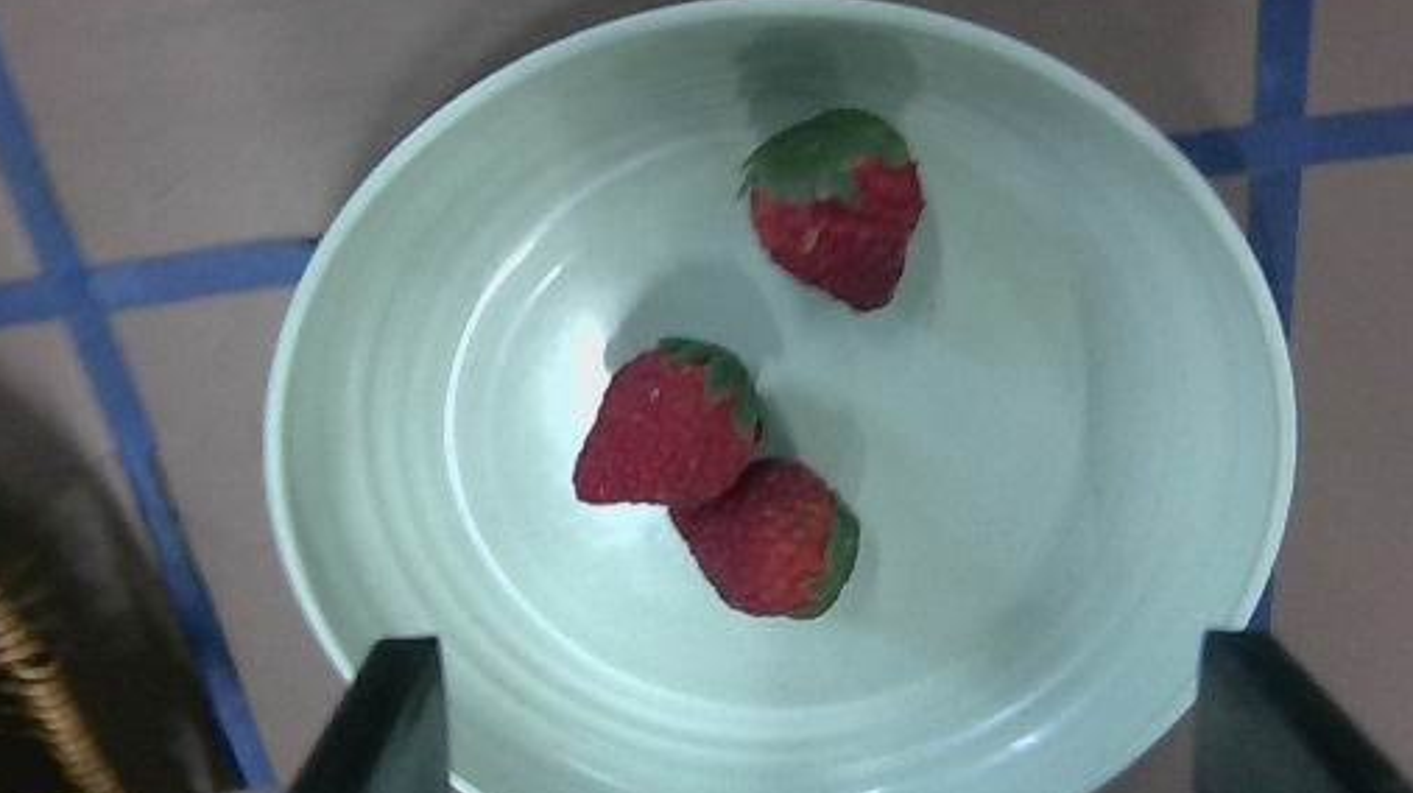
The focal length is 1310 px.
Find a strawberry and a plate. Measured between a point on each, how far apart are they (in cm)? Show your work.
Strawberry: pixel (830, 185), depth ≈ 23.2 cm
Plate: pixel (1054, 434), depth ≈ 26.5 cm
Gap across the image ≈ 6.6 cm
Depth gap = 26.5 - 23.2 = 3.3 cm
Total distance = √(gap across the image² + depth gap²) = √(6.6² + 3.3²) = 7.4 cm
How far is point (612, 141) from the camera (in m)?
0.23
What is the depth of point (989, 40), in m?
0.22
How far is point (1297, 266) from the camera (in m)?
0.26
